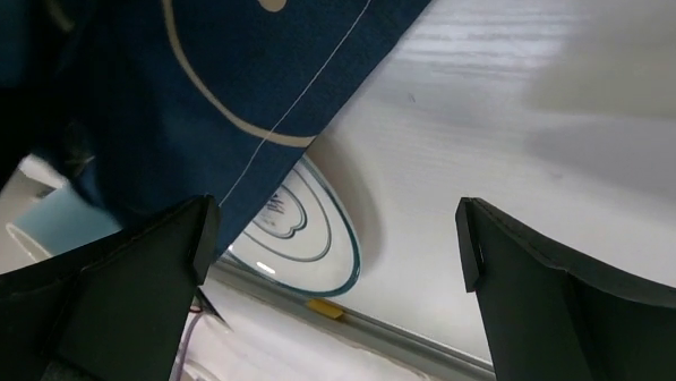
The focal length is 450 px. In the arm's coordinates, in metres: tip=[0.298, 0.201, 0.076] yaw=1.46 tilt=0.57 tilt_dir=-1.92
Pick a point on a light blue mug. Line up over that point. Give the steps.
Light blue mug: pixel (60, 225)
Spot straight below the gripper: (416, 112)
Gap right in the picture ~ -0.216 m
Gap up in the picture ~ -0.130 m
Picture right, in the arm's axes = (cos(yaw), sin(yaw)) = (cos(1.46), sin(1.46)) = (0.111, 0.994)
Picture up, in the arm's axes = (-sin(yaw), cos(yaw)) = (-0.994, 0.111)
Move = gap right * picture right + gap up * picture up = -0.216 * (0.111, 0.994) + (-0.130) * (-0.994, 0.111) = (0.105, -0.229) m
Target = tip + move = (0.298, 0.201) + (0.105, -0.229) = (0.403, -0.028) m
Length of the move = sqrt(0.105**2 + (-0.229)**2) = 0.252 m
Lined up already (within 0.02 m)? 0.252 >= 0.02, so no
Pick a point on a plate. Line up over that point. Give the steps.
Plate: pixel (299, 243)
Spot straight below the gripper: (416, 112)
Gap right in the picture ~ -0.075 m
Gap up in the picture ~ -0.143 m
Picture right, in the arm's axes = (cos(yaw), sin(yaw)) = (cos(1.46), sin(1.46)) = (0.111, 0.994)
Picture up, in the arm's axes = (-sin(yaw), cos(yaw)) = (-0.994, 0.111)
Move = gap right * picture right + gap up * picture up = -0.075 * (0.111, 0.994) + (-0.143) * (-0.994, 0.111) = (0.134, -0.090) m
Target = tip + move = (0.298, 0.201) + (0.134, -0.090) = (0.432, 0.111) m
Length of the move = sqrt(0.134**2 + (-0.090)**2) = 0.161 m
Lined up already (within 0.02 m)? 0.161 >= 0.02, so no
